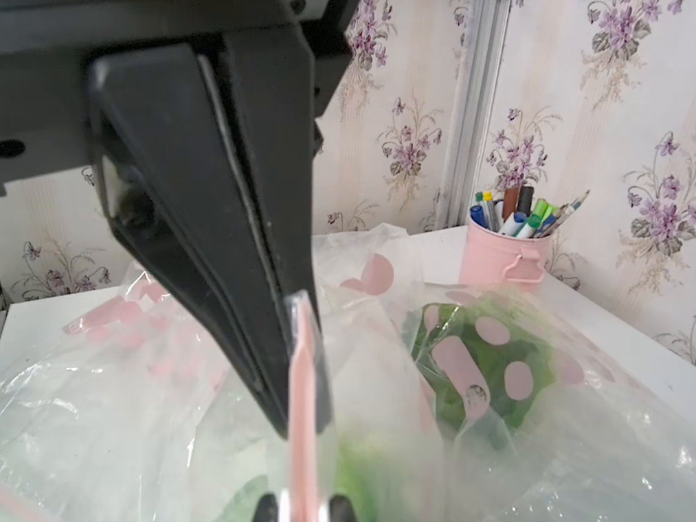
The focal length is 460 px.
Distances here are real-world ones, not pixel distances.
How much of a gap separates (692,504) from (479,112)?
22.76 inches

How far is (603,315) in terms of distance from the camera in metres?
0.62

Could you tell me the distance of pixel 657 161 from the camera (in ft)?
1.91

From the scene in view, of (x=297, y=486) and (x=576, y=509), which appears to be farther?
(x=576, y=509)

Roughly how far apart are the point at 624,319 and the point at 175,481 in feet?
1.88

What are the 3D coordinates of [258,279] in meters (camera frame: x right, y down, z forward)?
(-0.020, 0.004, 0.099)

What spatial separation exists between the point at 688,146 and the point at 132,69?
63.3 cm

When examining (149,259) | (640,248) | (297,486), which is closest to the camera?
(297,486)

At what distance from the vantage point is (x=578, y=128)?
2.180 ft

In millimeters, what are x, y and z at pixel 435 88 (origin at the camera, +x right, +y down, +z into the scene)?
(137, -260, 766)

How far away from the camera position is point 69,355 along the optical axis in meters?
0.40

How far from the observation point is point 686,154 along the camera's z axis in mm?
558

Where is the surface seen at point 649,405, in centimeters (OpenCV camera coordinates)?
(28.9, 13.1, 48.1)

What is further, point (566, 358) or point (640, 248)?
point (640, 248)

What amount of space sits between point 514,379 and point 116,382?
33.5 cm

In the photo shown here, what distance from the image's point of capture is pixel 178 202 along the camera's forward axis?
0.295 feet

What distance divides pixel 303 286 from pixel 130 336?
1.307 feet

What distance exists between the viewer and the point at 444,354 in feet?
1.19

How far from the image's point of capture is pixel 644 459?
1.382 feet

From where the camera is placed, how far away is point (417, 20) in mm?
704

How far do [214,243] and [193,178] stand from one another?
1.3cm

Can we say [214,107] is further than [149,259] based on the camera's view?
No

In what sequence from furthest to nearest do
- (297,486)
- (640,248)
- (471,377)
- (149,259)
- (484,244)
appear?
(640,248), (484,244), (471,377), (149,259), (297,486)
